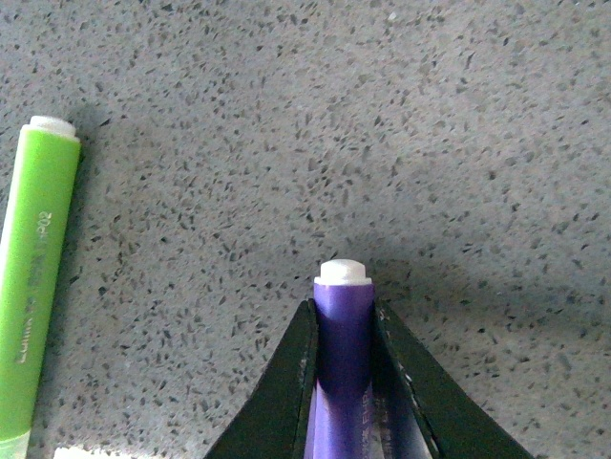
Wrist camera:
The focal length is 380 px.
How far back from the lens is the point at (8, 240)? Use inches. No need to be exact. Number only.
4
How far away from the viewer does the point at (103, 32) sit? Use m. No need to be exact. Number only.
0.12
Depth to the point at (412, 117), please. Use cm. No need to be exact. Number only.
11
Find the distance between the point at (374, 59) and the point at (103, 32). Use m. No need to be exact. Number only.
0.09
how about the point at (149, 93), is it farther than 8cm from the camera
yes
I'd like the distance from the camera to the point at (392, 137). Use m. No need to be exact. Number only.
0.11
